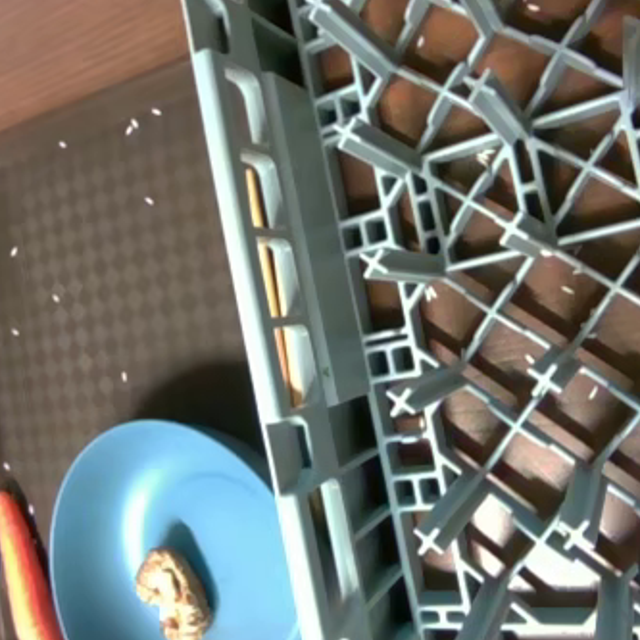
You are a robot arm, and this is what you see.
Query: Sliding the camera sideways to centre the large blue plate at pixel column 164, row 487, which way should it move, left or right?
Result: left
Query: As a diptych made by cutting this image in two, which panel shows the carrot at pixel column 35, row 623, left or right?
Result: left
